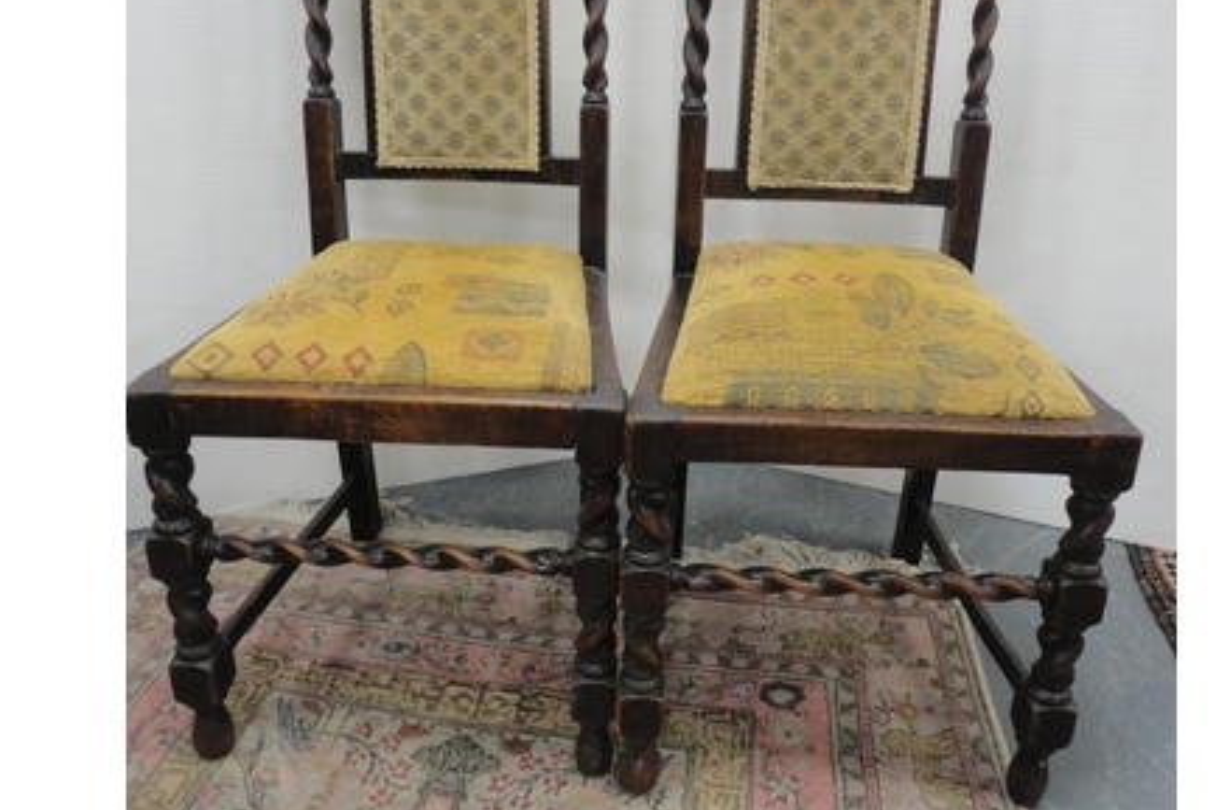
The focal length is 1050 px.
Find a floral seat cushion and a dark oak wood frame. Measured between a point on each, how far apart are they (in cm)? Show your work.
Floral seat cushion: pixel (861, 337), depth ≈ 105.8 cm
Dark oak wood frame: pixel (855, 430), depth ≈ 99.9 cm
Gap across the image ≈ 8.8 cm
Depth gap = 105.8 - 99.9 = 5.9 cm
Distance = √(gap across the image² + depth gap²) = √(8.8² + 5.9²) = 10.6 cm
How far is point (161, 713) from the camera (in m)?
1.22
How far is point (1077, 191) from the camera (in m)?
1.53
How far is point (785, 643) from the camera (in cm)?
135.8
